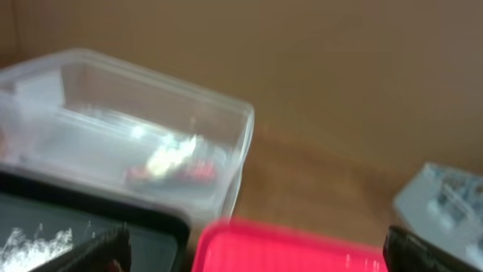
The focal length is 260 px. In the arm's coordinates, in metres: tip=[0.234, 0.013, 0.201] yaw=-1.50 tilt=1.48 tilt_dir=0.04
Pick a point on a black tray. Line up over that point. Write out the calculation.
Black tray: at (57, 205)
Spot straight below the gripper: below the picture
Gap right in the picture ~ -0.178 m
Gap up in the picture ~ 0.159 m
Picture right, in the arm's axes = (cos(yaw), sin(yaw)) = (cos(-1.50), sin(-1.50)) = (0.071, -0.997)
Picture up, in the arm's axes = (-sin(yaw), cos(yaw)) = (0.997, 0.071)
Move = gap right * picture right + gap up * picture up = -0.178 * (0.071, -0.997) + 0.159 * (0.997, 0.071) = (0.146, 0.189) m
New position = tip + move = (0.234, 0.013) + (0.146, 0.189) = (0.380, 0.202) m
Distance to move = sqrt(0.146**2 + 0.189**2) = 0.239 m
Lined up before moving (within 0.02 m)? 0.239 >= 0.02, so no
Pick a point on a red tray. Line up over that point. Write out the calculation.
Red tray: at (254, 257)
Spot straight below the gripper: below the picture
Gap right in the picture ~ 0.065 m
Gap up in the picture ~ 0.148 m
Picture right, in the arm's axes = (cos(yaw), sin(yaw)) = (cos(-1.50), sin(-1.50)) = (0.071, -0.997)
Picture up, in the arm's axes = (-sin(yaw), cos(yaw)) = (0.997, 0.071)
Move = gap right * picture right + gap up * picture up = 0.065 * (0.071, -0.997) + 0.148 * (0.997, 0.071) = (0.152, -0.054) m
New position = tip + move = (0.234, 0.013) + (0.152, -0.054) = (0.386, -0.041) m
Distance to move = sqrt(0.152**2 + (-0.054)**2) = 0.161 m
Lined up before moving (within 0.02 m)? 0.161 >= 0.02, so no
